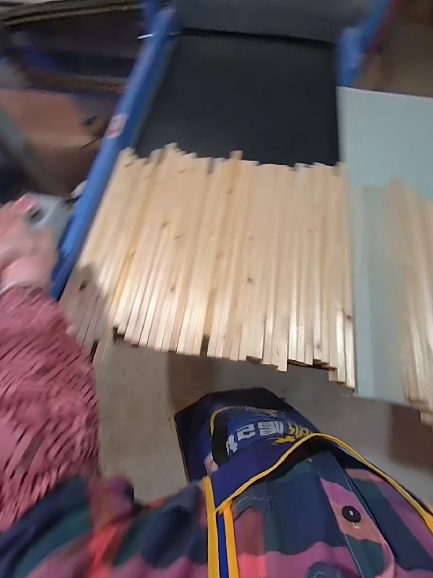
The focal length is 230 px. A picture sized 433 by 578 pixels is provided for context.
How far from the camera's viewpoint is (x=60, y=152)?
181.0cm

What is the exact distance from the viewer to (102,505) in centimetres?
19.7

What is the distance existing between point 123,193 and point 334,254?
52.0cm

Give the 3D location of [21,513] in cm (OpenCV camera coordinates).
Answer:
(-14.9, 17.2, 17.9)

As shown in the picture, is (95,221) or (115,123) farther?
(115,123)

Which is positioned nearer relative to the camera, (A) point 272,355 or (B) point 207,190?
(A) point 272,355

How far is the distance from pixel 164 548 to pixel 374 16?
4.208ft

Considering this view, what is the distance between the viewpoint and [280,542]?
17.0 centimetres

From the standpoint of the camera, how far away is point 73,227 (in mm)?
519

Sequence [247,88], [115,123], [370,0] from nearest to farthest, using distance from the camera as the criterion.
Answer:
[115,123], [370,0], [247,88]

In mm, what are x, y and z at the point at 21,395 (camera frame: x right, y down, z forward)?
(-195, 106, 234)

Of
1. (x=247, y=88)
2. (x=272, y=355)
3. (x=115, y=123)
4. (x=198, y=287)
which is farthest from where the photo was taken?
(x=247, y=88)

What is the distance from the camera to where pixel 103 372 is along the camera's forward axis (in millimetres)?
1221

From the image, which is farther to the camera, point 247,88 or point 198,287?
point 247,88

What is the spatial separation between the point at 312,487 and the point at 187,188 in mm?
583

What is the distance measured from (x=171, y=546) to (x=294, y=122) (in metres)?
1.236

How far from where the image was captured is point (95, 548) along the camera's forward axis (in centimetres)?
16.1

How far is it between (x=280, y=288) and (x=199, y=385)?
0.914 m

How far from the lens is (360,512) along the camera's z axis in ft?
0.598

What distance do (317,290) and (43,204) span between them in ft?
1.913

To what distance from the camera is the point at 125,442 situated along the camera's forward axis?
3.812ft

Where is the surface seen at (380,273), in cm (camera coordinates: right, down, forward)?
(35.9, -3.3, 51.4)

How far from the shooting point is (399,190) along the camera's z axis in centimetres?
56.6
